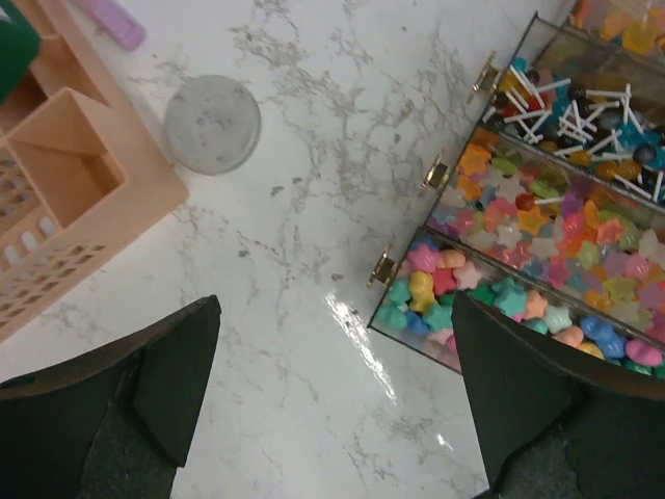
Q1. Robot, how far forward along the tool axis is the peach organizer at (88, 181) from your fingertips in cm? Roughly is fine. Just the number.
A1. 19

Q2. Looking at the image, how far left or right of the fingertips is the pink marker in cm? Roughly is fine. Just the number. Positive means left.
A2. 19

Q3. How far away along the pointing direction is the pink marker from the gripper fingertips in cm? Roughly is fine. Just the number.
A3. 30

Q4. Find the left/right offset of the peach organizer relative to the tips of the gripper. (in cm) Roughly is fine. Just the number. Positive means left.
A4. 22

